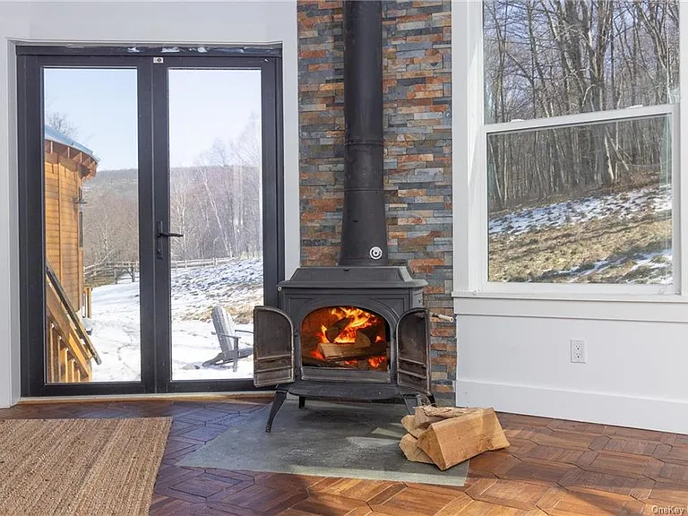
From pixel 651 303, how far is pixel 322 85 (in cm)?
204

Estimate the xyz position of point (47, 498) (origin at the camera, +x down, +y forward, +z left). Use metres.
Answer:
(0.81, 2.34, 1.00)

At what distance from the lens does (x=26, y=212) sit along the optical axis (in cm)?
395

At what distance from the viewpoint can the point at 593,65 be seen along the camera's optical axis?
3451 mm

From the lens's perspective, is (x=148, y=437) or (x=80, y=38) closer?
(x=148, y=437)

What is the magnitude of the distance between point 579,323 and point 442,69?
149cm

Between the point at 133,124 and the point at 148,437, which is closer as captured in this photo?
the point at 148,437

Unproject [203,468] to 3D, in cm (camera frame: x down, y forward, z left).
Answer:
(81, 266, 54)

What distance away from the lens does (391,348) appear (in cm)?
321

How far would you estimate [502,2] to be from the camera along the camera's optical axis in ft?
12.1

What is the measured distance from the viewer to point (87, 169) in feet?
13.2

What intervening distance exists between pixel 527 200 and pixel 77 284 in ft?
8.43

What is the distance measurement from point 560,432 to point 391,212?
55.4 inches

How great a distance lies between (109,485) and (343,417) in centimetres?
130

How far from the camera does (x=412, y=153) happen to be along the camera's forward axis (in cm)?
373

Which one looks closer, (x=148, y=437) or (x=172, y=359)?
(x=148, y=437)

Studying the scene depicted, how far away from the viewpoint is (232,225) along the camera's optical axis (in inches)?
159

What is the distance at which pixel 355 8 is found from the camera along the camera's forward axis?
3.56 metres

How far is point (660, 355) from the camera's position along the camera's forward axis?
10.5 ft

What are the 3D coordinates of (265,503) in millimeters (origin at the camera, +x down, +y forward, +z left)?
(809, 2281, 258)

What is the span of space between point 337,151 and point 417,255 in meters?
0.73
